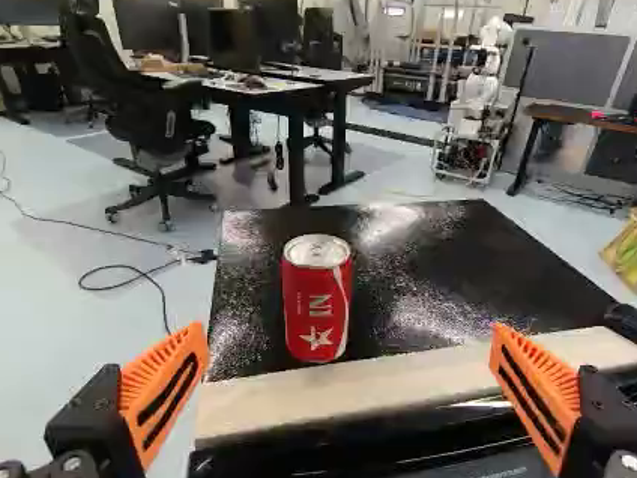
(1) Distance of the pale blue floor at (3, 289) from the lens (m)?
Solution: Depth: 1.66 meters.
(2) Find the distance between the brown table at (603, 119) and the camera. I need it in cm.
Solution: 244 centimeters.
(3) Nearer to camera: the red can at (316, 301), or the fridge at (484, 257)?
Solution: The red can.
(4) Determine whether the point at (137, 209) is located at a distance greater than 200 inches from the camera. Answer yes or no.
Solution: No.
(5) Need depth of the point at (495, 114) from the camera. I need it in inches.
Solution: Roughly 115 inches from the viewpoint.
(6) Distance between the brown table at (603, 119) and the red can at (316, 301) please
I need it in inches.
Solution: ~122 inches
